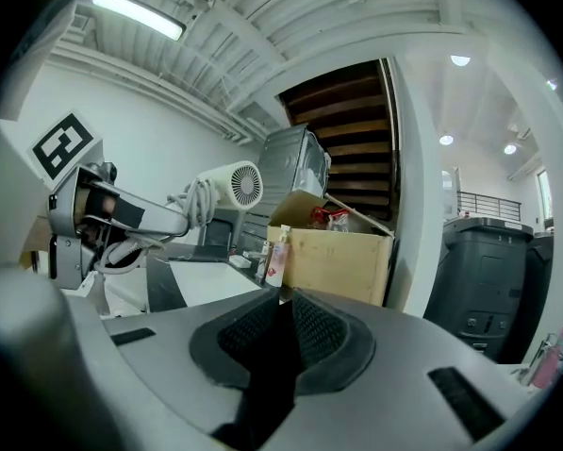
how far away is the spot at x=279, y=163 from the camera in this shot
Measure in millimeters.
about 1106 mm

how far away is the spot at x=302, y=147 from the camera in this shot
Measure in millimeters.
about 1009 mm

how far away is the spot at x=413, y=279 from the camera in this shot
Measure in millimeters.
about 438 mm

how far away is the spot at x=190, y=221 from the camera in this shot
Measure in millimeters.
about 149 mm

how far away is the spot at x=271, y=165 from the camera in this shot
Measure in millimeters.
about 1162 mm

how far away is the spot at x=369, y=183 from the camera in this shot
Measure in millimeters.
about 1786 mm

